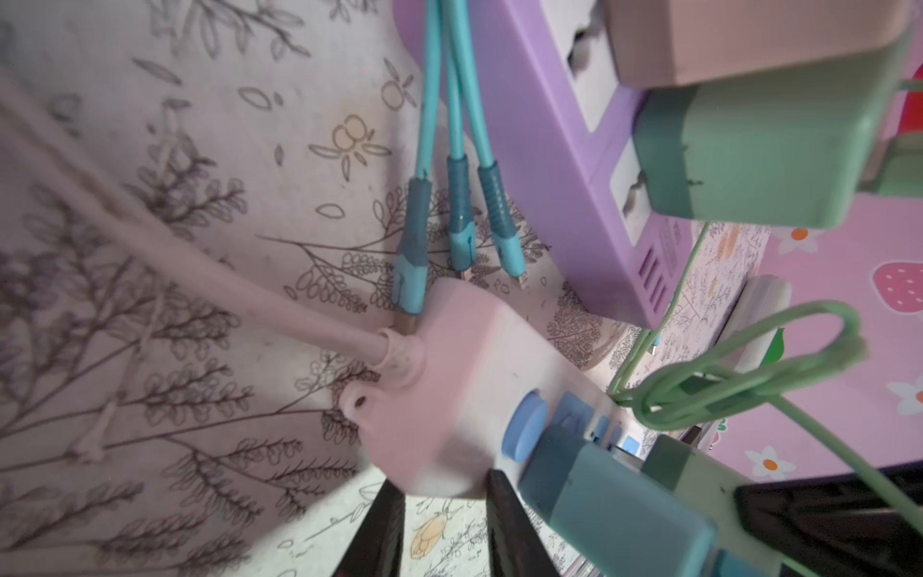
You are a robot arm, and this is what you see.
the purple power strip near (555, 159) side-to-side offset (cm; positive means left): -3.0
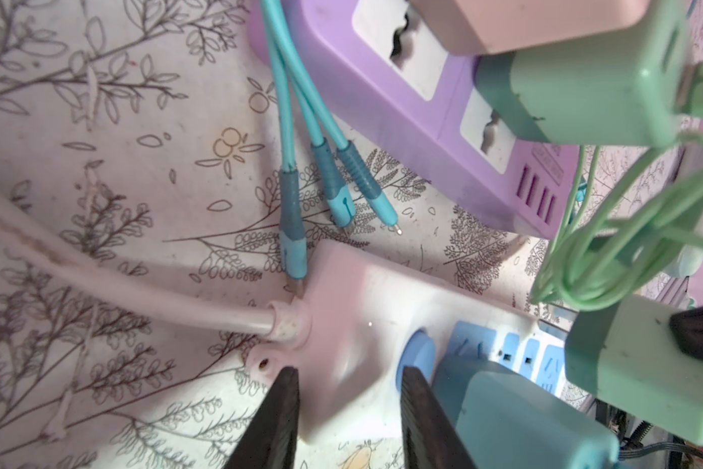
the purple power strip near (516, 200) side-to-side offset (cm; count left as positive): -6.9
